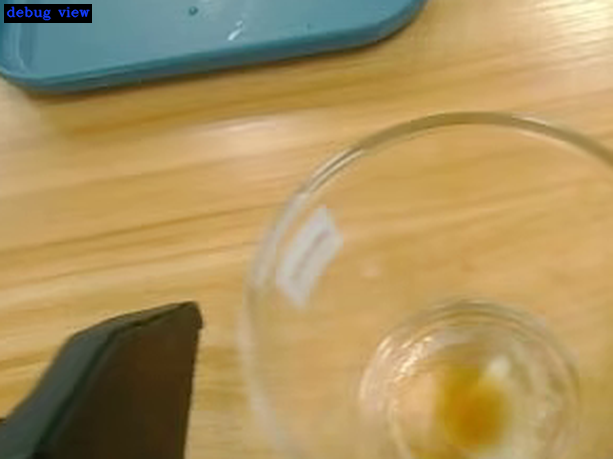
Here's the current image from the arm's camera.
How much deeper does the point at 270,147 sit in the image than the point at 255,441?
47 mm.
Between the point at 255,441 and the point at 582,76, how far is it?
158 mm.
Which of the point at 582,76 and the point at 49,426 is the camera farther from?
The point at 582,76.
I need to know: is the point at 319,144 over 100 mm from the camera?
Yep.
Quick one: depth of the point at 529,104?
208 mm.
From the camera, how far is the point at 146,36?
260 mm.
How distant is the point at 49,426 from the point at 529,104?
178 mm.
